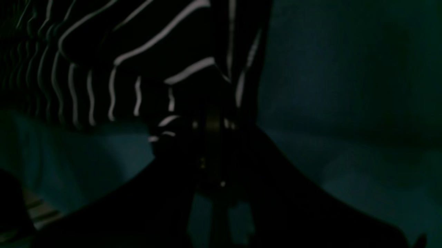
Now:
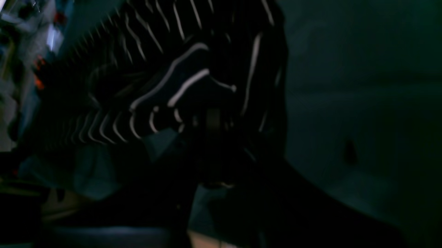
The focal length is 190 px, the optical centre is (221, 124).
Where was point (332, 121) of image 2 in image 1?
[418, 209]
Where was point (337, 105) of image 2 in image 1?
[436, 185]
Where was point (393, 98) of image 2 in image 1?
out of view
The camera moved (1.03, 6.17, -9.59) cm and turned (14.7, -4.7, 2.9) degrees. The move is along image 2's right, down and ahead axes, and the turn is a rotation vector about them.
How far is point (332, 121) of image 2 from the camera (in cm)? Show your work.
Match in image 1: (418, 209)
Lens distortion: too large to triangulate
Depth by eye: about 16.7 cm
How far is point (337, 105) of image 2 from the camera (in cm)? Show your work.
Match in image 1: (436, 185)
Lens distortion: too large to triangulate
Depth by eye: about 16.7 cm
